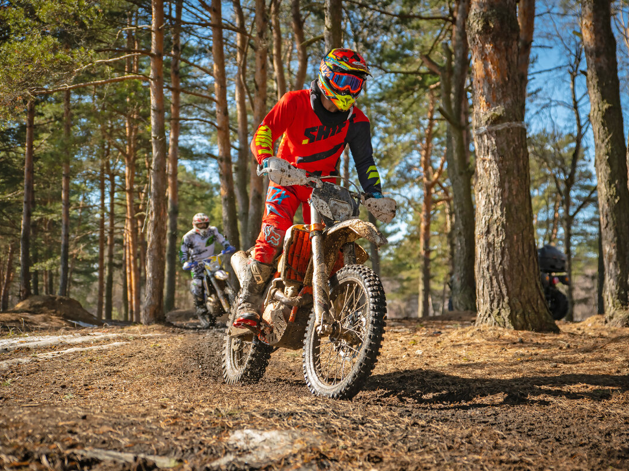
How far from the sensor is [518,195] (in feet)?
19.3

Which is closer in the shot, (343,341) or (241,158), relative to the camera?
(343,341)

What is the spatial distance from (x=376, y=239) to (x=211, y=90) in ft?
60.4

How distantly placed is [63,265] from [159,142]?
30.5ft

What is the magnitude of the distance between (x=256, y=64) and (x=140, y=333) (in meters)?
8.01

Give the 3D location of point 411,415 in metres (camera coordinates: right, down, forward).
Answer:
(0.54, 1.00, 2.66)

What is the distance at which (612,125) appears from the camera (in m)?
7.50

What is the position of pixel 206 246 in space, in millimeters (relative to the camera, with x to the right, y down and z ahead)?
(-2238, 237, 9917)

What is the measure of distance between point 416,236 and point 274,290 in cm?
2707

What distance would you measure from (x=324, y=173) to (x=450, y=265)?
832 inches

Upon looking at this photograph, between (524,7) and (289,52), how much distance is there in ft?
38.9

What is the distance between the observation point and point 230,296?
29.4ft

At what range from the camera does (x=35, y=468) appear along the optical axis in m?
1.59

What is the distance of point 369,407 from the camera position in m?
2.80

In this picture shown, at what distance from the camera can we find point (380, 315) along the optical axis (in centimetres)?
292

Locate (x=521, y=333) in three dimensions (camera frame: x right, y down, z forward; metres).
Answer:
(2.39, 1.13, 5.52)

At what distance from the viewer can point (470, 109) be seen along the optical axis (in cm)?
1797

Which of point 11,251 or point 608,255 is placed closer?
point 608,255

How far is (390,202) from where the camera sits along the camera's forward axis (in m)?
3.51

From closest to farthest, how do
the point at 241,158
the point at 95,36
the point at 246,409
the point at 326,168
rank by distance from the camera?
1. the point at 246,409
2. the point at 326,168
3. the point at 95,36
4. the point at 241,158

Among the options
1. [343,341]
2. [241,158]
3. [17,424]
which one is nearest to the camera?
[17,424]

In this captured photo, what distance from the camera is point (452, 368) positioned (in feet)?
13.8

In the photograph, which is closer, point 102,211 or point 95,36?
point 95,36
